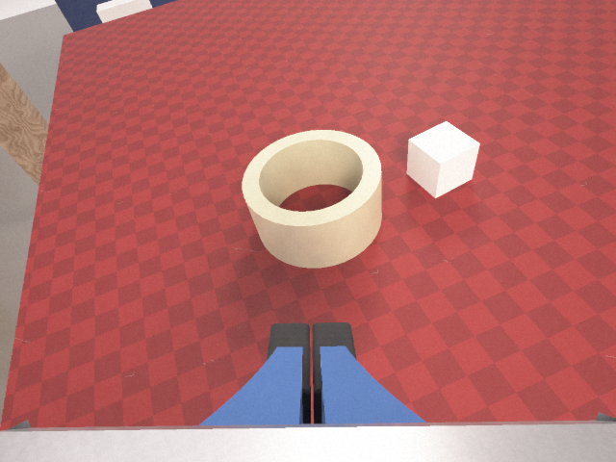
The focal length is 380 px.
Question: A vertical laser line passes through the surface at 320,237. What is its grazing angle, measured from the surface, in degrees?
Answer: Roughly 0°

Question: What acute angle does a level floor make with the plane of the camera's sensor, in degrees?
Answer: Roughly 41°

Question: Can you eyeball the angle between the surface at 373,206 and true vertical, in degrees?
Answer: Roughly 0°

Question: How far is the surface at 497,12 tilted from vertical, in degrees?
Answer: Roughly 90°

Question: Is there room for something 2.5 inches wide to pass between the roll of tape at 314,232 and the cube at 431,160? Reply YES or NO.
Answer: NO

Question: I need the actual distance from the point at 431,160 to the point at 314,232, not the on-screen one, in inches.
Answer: Roughly 4.3 inches

